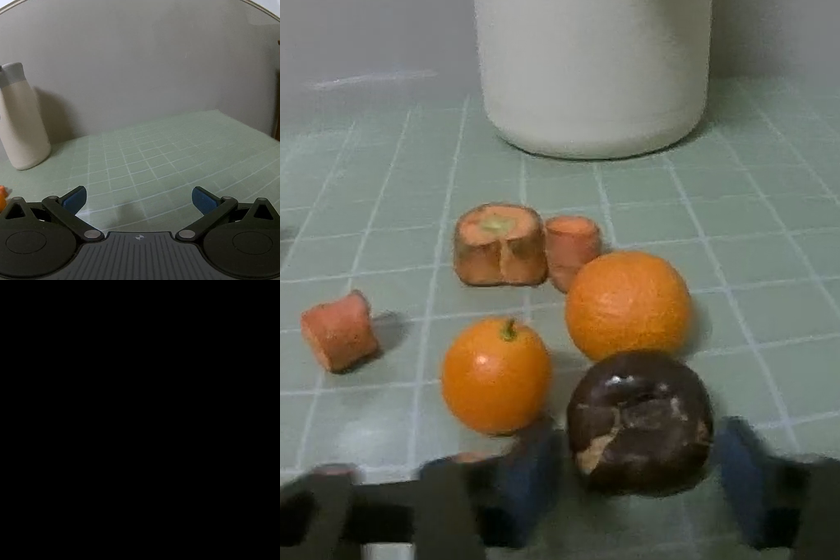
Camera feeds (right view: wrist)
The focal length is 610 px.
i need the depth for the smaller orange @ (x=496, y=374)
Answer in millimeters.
Estimated at 157 mm.
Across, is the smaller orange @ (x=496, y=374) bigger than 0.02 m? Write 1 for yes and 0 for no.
1
